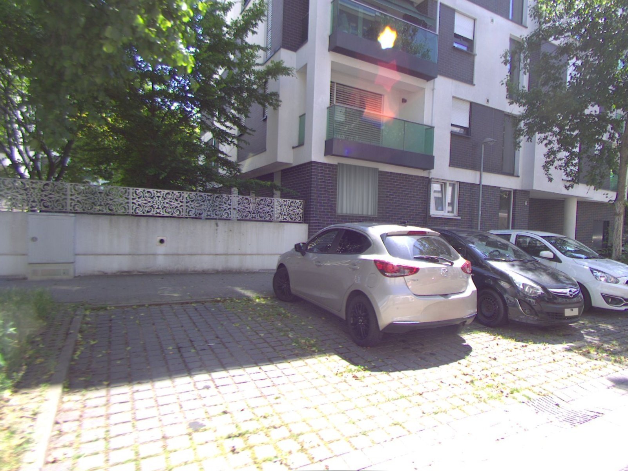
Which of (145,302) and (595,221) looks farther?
(595,221)

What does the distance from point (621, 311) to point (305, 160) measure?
8158mm

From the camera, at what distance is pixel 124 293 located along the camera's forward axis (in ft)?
22.2

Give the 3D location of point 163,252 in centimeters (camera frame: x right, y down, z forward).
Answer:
(-357, 41, 953)

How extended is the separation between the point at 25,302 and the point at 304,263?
12.1 ft

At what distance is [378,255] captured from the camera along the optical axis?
14.9ft

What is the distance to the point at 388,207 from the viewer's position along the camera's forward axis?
40.1ft

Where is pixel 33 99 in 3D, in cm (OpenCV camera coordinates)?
(-310, -145, 455)

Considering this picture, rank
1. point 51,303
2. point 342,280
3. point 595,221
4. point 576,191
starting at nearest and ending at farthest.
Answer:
point 342,280, point 51,303, point 576,191, point 595,221

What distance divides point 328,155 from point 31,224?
277 inches

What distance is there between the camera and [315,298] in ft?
19.1

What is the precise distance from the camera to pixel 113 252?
29.8ft

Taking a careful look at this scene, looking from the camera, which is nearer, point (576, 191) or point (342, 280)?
point (342, 280)

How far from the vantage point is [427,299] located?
447 centimetres

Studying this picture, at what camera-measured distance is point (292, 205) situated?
1143 cm

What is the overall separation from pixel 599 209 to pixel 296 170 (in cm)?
1688

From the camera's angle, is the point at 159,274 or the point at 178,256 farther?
the point at 178,256

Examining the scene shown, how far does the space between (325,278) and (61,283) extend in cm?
516

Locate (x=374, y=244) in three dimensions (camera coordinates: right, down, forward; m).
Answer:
(0.75, 0.10, 4.74)

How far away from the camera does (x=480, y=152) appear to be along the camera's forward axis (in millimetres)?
13956

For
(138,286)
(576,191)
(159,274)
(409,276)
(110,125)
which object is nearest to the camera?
(409,276)

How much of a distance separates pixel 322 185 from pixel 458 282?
6.90 m

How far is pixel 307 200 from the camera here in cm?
1105
